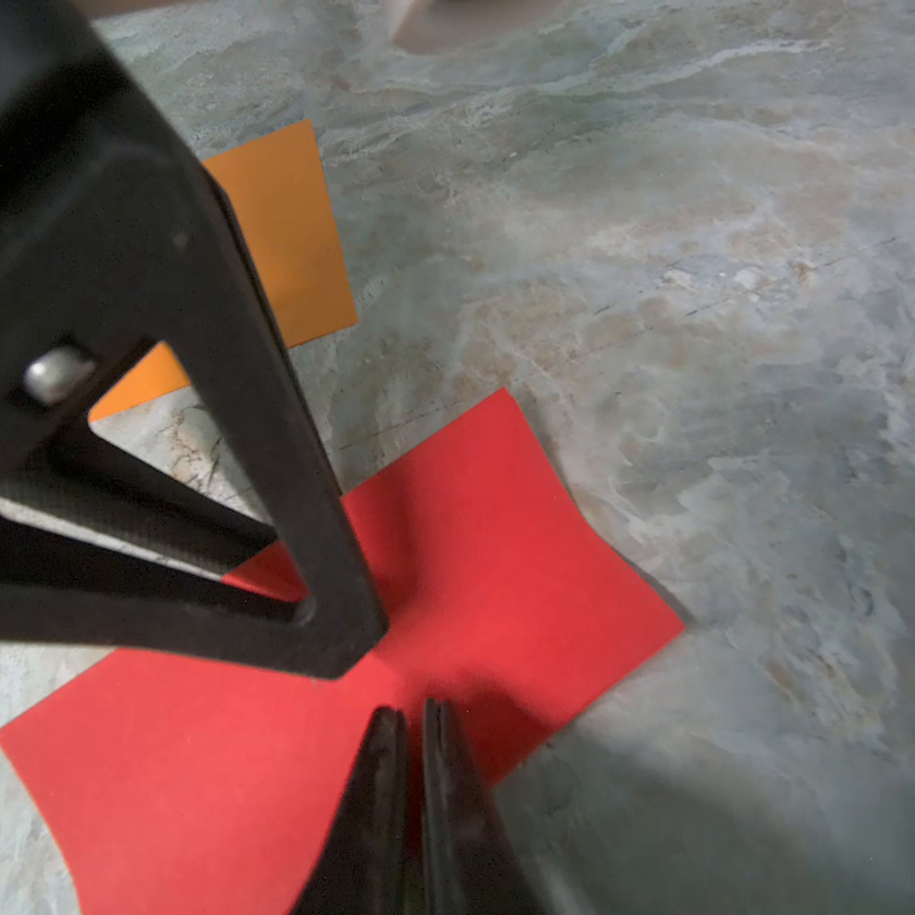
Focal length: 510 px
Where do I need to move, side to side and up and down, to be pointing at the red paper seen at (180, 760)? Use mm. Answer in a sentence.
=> You point straight at the red paper after moving 46 millimeters to the left and 10 millimeters down.
